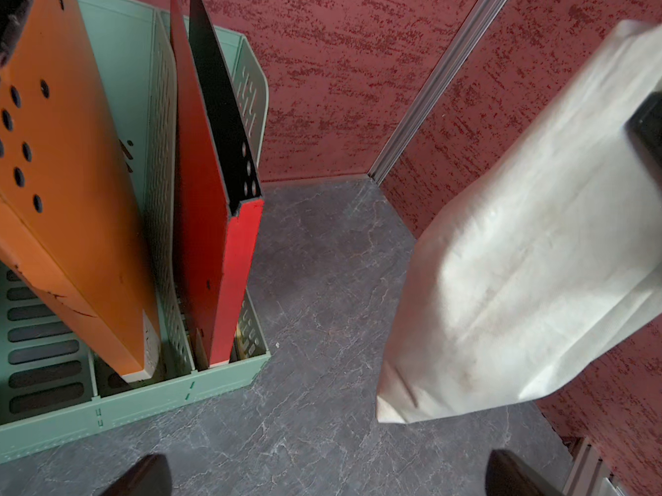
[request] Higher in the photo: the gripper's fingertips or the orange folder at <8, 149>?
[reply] The orange folder at <8, 149> is higher in the photo.
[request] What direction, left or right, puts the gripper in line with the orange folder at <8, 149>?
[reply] Easy: left.
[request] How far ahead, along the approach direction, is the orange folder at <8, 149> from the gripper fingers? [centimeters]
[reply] Close to 8.1 cm.
